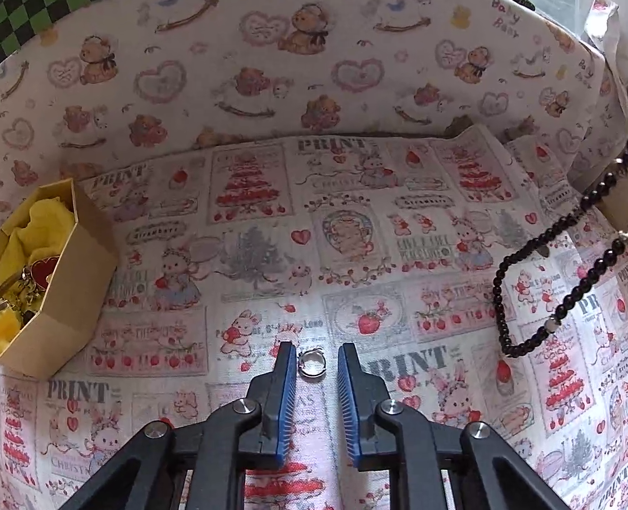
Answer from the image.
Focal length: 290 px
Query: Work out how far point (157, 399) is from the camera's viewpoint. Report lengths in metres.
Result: 0.113 m
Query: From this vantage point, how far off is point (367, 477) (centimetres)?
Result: 10.1 cm
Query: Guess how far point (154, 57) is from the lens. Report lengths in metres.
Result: 0.130 m
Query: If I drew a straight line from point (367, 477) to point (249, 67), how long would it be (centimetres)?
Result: 23.8 cm
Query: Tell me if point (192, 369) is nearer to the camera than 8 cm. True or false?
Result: False
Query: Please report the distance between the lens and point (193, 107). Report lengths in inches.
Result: 6.8 in
